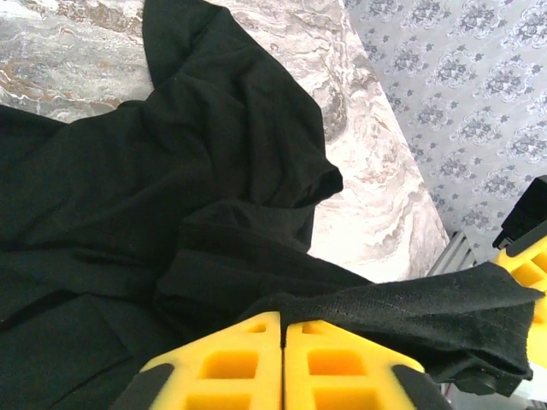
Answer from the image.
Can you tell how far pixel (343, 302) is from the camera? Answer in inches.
3.5 in or so.

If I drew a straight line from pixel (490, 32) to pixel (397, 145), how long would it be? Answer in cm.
Somewhere around 22.7 cm.

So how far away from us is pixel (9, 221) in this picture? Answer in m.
Estimated at 0.234 m.

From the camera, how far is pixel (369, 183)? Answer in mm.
Looks like 535 mm.

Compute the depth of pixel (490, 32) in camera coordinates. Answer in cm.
The camera is 54.2 cm from pixel (490, 32).

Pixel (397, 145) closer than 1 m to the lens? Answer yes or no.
yes

